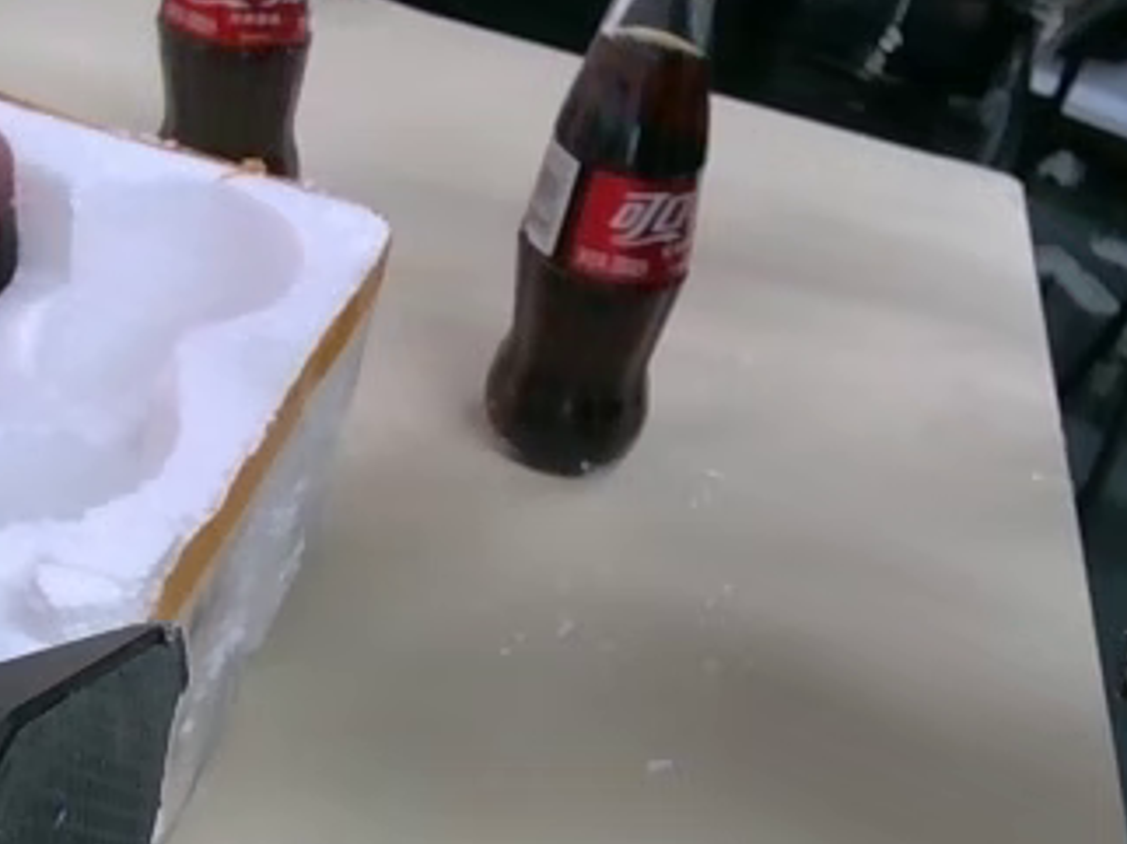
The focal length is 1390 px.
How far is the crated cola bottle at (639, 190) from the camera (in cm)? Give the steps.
Physical size ≈ 4.6 cm
Edge pixels: (543, 162), (694, 206)
Apparent size = √((694 − 543)² + (206 − 162)²) = 157 px
Depth = focal length × physical size ÷ apparent size = 1390 × 4.6 ÷ 157 = 40.7 cm
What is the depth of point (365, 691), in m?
0.365
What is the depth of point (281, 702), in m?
0.355
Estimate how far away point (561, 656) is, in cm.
39.0
